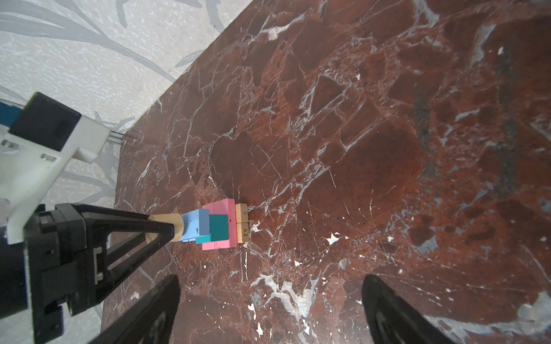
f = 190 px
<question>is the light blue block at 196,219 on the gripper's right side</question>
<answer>no</answer>
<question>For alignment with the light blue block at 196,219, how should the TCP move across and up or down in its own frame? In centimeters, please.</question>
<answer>8.1 centimeters to the left / 5.7 centimeters down</answer>
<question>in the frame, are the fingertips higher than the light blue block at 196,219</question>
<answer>no</answer>
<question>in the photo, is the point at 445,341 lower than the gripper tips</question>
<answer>yes</answer>
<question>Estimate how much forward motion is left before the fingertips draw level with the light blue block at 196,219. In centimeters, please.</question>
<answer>11.7 centimeters</answer>
